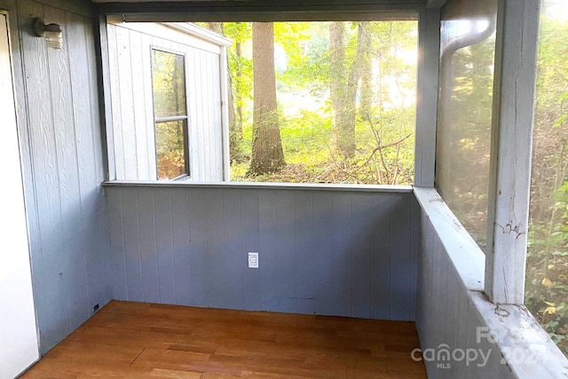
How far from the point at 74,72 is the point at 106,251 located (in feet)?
4.37

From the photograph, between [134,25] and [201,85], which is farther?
[201,85]

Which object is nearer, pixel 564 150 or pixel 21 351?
pixel 564 150

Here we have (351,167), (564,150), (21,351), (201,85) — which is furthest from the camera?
(351,167)

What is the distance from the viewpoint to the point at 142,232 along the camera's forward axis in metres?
3.67

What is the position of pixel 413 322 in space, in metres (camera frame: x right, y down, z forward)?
(0.90, 0.93, 3.39)

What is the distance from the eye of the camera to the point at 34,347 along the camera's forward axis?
2861 millimetres

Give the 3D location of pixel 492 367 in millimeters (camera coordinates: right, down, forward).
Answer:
(579, 496, 1350)

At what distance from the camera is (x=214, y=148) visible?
612 centimetres

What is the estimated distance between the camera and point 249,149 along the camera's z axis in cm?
786

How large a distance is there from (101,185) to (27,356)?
128 cm

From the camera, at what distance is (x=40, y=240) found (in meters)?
2.92

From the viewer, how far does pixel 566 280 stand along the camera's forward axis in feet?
3.77

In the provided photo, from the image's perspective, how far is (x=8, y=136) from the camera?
264cm

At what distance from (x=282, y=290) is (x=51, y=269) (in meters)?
1.56

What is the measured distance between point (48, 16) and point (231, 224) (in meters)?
1.78

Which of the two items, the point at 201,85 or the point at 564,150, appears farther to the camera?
the point at 201,85

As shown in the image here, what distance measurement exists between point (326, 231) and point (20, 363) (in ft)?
6.69

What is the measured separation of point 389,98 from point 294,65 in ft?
5.71

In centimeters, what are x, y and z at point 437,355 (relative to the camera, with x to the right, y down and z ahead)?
(75, 82, 239)

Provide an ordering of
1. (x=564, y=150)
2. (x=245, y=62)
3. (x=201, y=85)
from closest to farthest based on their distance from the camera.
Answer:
(x=564, y=150), (x=201, y=85), (x=245, y=62)

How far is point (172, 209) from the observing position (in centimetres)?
361

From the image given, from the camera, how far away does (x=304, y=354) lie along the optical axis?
2.95 metres
